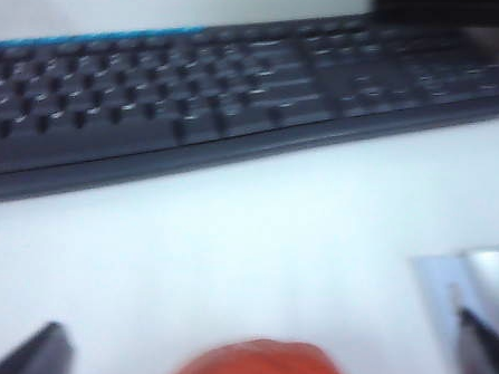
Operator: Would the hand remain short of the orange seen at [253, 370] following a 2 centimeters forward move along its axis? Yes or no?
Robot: yes
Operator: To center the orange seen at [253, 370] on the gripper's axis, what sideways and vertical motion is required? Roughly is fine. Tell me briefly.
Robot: Correction is 1 centimeter to the left and 5 centimeters down.
